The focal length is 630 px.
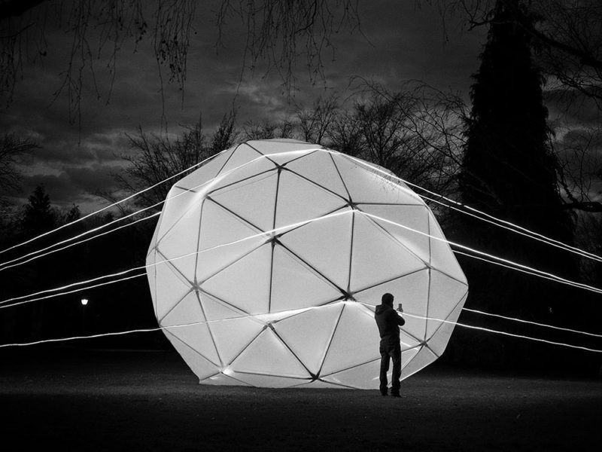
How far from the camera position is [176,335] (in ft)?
39.8

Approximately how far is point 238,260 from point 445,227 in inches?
620

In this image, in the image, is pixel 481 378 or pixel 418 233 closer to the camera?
pixel 418 233

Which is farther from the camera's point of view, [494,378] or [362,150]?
[362,150]

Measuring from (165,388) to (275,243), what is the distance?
137 inches

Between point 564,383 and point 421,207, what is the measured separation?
585cm

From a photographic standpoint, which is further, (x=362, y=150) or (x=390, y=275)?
(x=362, y=150)

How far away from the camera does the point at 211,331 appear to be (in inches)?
455

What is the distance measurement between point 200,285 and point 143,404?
9.89 feet

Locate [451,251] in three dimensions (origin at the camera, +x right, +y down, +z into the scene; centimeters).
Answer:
(302, 52, 1262)

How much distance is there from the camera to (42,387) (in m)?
11.9

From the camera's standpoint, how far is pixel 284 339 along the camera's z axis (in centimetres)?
1108

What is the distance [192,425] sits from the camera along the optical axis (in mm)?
7008

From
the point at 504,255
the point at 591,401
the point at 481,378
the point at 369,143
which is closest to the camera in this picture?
the point at 591,401

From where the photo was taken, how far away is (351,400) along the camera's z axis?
9.91 metres

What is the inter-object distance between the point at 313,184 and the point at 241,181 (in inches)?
54.8

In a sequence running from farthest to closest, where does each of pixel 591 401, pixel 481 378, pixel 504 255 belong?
pixel 504 255, pixel 481 378, pixel 591 401

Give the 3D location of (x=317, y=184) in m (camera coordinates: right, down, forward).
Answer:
(0.31, -0.76, 11.64)

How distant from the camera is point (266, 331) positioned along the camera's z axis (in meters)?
11.1

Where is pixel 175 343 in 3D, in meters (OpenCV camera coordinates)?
(-2.51, 2.36, 12.59)

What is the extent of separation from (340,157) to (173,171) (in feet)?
70.8

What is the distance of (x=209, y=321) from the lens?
11414 mm

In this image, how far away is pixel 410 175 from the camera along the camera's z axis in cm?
2698
